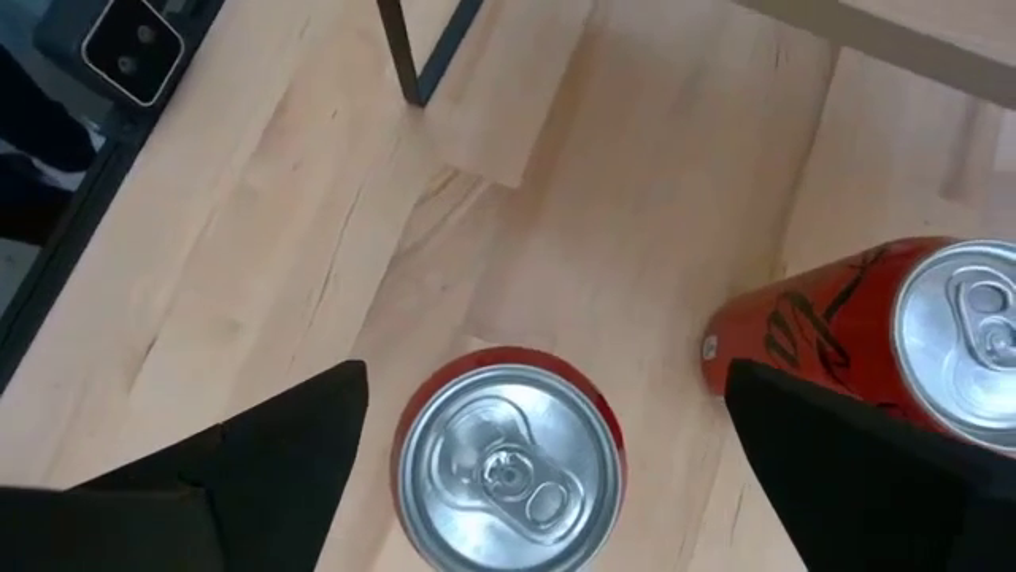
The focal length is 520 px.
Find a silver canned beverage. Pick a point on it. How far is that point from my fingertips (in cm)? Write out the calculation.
Where the fingertips would meet: at (552, 375), depth ≈ 10.9 cm
Silver canned beverage: at (510, 469), depth ≈ 12.5 cm
Forward = object depth − fingertip depth = 12.5 − 10.9 = 1.6 cm
Right of the fingertips ≈ -0.9 cm
Down from the fingertips ≈ 2.6 cm
Straight-line distance = √(forward² + right² + down²) = √(1.6² + (-0.9)² + 2.6²) = 3.2 cm
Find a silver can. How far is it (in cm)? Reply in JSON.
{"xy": [954, 316], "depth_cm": 13.3}
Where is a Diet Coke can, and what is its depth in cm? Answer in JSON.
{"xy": [886, 326], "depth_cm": 13.4}
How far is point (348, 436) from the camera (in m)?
0.096
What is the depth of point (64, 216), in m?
0.263
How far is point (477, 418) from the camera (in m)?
0.128
